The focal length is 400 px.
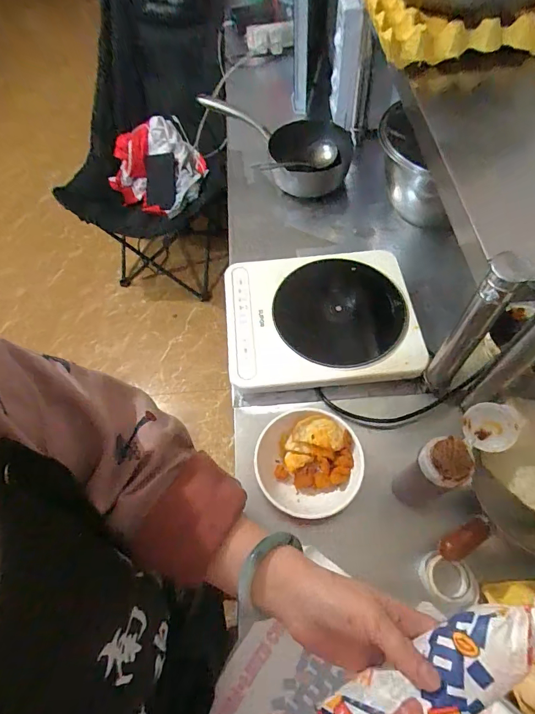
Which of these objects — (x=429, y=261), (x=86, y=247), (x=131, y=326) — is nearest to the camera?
(x=429, y=261)

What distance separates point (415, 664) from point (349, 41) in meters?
1.062

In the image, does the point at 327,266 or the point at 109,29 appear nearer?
the point at 327,266

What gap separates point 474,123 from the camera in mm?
716

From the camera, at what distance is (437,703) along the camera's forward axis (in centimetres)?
25.8

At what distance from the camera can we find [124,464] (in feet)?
1.090

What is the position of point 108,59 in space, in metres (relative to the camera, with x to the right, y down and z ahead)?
(-0.674, -1.260, 1.709)

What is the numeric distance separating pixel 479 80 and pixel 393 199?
0.760 feet

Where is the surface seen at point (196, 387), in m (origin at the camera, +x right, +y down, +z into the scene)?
(-0.255, 0.109, 1.442)

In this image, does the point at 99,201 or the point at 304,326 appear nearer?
the point at 304,326

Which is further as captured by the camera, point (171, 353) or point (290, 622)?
point (171, 353)

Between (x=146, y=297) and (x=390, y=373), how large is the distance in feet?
4.175

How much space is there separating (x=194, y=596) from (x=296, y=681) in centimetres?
14.8

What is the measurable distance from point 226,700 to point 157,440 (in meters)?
0.336

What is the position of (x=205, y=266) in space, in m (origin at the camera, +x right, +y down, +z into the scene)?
(-0.265, -0.385, 1.722)

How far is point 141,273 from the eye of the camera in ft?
5.315

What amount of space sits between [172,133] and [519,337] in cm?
137.9

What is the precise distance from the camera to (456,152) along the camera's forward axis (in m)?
0.782

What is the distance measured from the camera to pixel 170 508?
0.332 meters

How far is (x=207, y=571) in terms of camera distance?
12.86 inches

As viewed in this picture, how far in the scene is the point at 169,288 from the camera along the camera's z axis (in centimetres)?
159.9

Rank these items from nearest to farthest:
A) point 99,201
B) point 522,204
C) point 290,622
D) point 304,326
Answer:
point 290,622, point 304,326, point 522,204, point 99,201

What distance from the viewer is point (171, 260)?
65.76 inches
